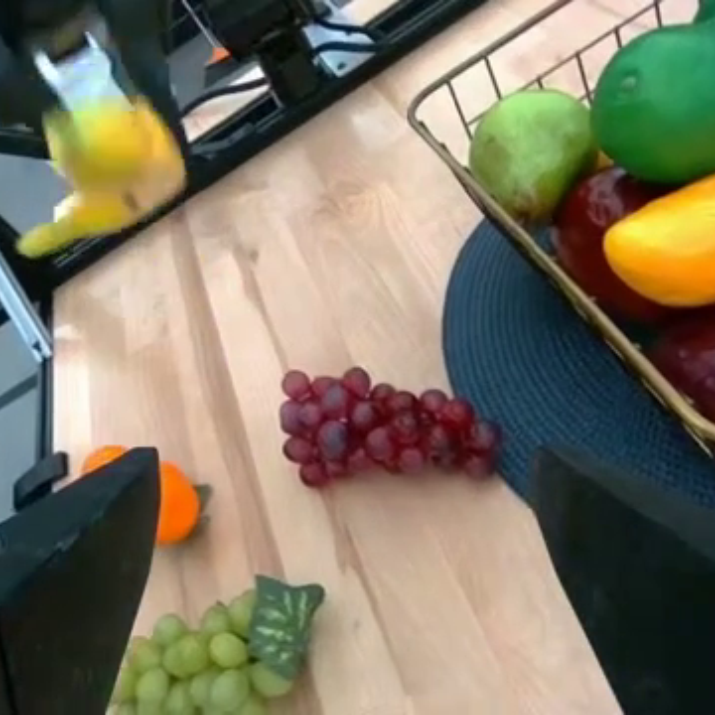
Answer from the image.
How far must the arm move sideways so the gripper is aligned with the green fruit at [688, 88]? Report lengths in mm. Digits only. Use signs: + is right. 158
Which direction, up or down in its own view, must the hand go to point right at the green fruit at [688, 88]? up
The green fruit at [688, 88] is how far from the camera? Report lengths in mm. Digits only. 264
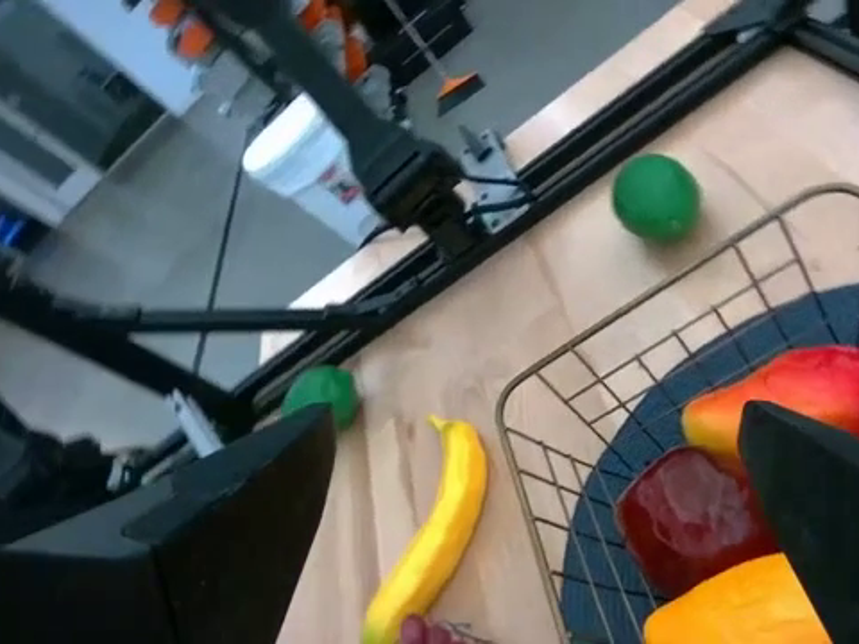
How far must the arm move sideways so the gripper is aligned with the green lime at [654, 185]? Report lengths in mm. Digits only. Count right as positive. 126
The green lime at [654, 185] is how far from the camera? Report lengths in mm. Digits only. 454
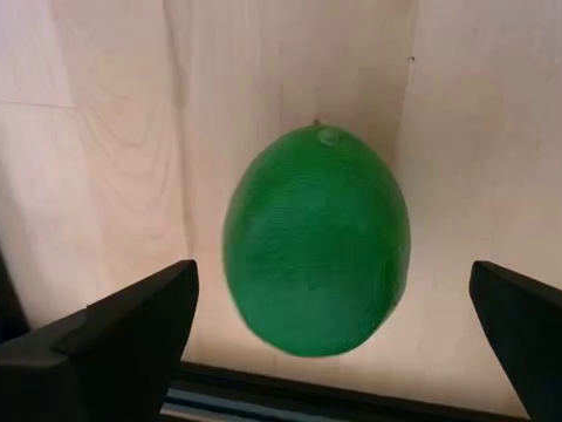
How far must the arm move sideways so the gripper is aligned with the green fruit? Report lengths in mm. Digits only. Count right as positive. -7
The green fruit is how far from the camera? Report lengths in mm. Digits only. 109
